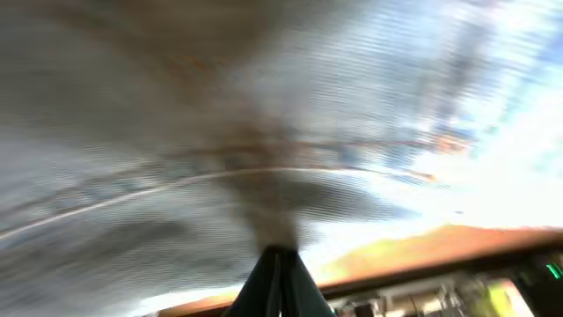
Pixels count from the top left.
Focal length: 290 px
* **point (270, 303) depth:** 0.061 m.
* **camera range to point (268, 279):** 0.069 m.
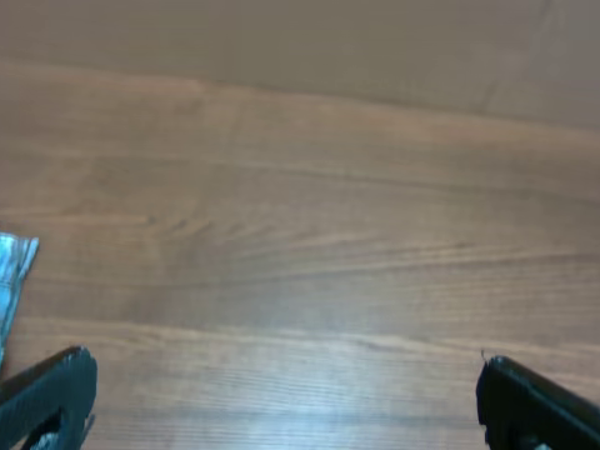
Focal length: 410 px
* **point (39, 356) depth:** 0.331 m.
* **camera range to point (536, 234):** 0.515 m.
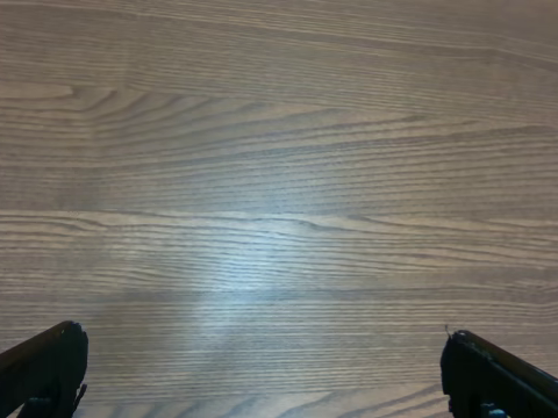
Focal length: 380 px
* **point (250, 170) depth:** 0.372 m.
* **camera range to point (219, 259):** 0.345 m.
